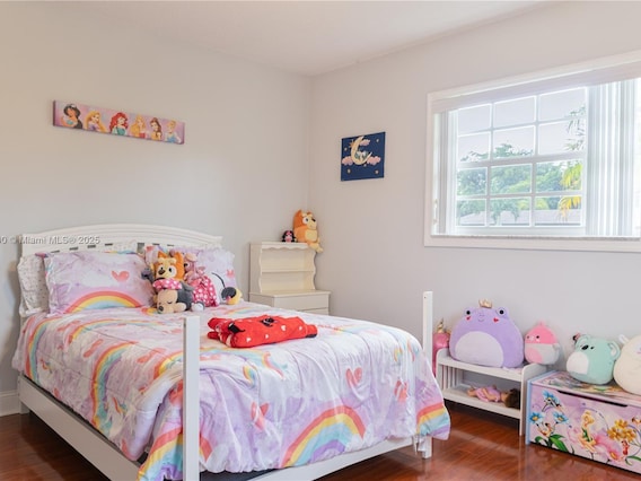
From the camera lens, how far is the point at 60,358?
2472mm

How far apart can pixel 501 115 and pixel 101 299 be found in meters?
2.76

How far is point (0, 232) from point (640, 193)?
3.63 m

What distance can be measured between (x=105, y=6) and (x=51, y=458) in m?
2.62

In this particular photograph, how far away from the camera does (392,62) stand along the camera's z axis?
4.01 m

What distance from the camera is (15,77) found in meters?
3.09

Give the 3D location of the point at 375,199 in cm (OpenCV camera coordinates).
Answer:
(43, -33, 414)

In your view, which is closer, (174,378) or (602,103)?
(174,378)

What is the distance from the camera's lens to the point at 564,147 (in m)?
3.17

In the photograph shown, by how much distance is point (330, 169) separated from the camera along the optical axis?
4.52 metres

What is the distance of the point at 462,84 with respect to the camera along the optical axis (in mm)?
3575

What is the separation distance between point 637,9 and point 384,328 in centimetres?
218

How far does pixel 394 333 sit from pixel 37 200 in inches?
90.4

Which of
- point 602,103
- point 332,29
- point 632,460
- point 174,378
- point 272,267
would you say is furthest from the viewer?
point 272,267

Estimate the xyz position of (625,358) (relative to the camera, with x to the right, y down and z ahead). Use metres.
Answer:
(1.55, 0.60, 2.67)

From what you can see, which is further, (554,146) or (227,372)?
(554,146)

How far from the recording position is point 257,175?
4.34 m

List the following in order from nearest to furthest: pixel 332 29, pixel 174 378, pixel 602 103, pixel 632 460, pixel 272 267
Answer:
pixel 174 378
pixel 632 460
pixel 602 103
pixel 332 29
pixel 272 267

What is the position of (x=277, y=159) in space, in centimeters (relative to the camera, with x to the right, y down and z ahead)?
(-37, -69, 447)

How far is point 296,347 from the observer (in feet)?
7.14

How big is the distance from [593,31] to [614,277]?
1390 millimetres

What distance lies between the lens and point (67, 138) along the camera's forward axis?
3.30 meters

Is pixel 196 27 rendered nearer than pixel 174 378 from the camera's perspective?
No
